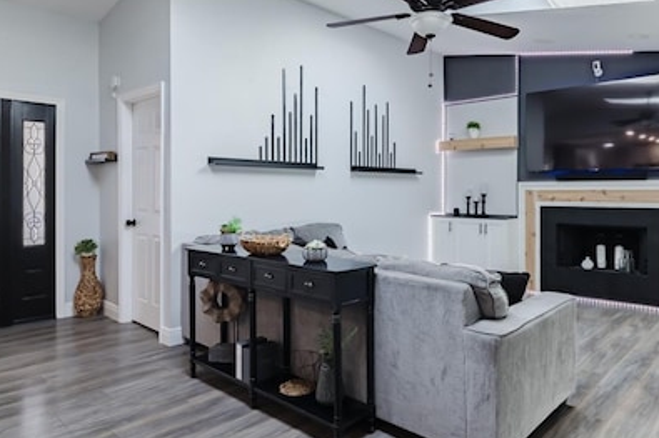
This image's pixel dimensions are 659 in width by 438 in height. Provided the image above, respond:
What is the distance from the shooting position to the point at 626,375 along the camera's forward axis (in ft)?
10.8

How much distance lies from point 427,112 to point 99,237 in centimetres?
420

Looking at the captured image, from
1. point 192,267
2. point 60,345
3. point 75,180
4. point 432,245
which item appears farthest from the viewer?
point 432,245

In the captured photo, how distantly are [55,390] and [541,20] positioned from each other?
4774mm

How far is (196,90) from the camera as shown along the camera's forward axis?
14.6 ft

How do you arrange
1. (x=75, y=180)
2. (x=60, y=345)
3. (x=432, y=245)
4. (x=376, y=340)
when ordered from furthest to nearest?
(x=432, y=245) → (x=75, y=180) → (x=60, y=345) → (x=376, y=340)

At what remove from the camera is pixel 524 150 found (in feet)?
20.1

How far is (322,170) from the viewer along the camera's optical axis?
547cm

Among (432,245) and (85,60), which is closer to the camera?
(85,60)

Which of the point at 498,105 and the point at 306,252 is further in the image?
the point at 498,105

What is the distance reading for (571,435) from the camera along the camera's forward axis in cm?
255

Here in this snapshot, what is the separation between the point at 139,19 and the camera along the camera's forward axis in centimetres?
481

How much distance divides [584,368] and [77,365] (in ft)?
12.1

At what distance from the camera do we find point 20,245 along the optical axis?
532 centimetres

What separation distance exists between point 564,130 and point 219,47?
389 cm

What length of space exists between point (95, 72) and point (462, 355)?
16.4 feet

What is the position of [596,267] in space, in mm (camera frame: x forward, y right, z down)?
(5447, 3082, 563)

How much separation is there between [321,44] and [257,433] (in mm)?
3928

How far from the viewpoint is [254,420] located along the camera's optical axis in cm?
301

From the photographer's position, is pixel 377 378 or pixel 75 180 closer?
pixel 377 378

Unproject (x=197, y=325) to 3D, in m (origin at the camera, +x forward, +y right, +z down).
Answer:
(4.21, -1.00, 0.83)

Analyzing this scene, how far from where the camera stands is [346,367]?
2916 millimetres

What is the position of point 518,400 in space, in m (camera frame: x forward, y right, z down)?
(2.31, 0.90, 0.86)
